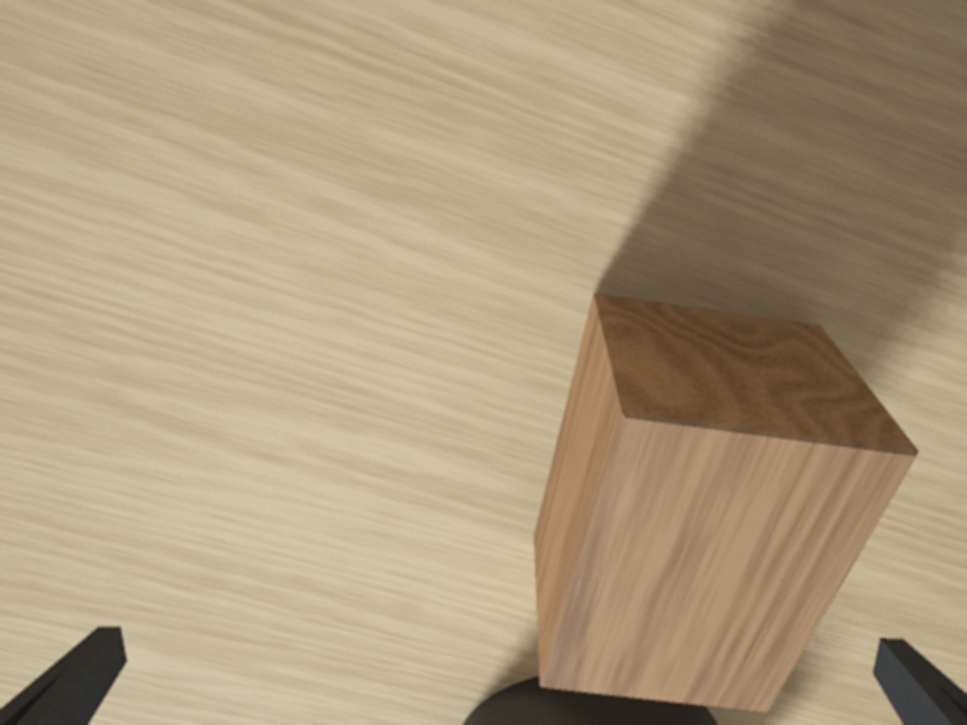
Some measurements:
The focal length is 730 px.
1. What move in the gripper's own frame would carry the fingertips to the block?
3.8 centimeters to the right, 0.3 centimeters up and 3.7 centimeters forward in the hand's frame.
2. How far do I shift left or right to line up with the point at (682, 647)?
Maybe 4.0 centimeters to the right.
3. How far must the end effector move forward until its tips are level with the point at (411, 606)?
Around 10.4 centimeters to go.
4. sideways move needed to align with the point at (411, 606)?
I'd say 2.6 centimeters to the left.
5. If the hand keeps moving straight where it points, how far until the fingertips are level with the point at (76, 428)?
About 8.9 centimeters.
6. Please report the distance between the lens and the point at (682, 647).
I'd estimate 15.6 centimeters.
7. If the gripper were to line up with the point at (76, 428), would it shift left or right?
I'm going with left.
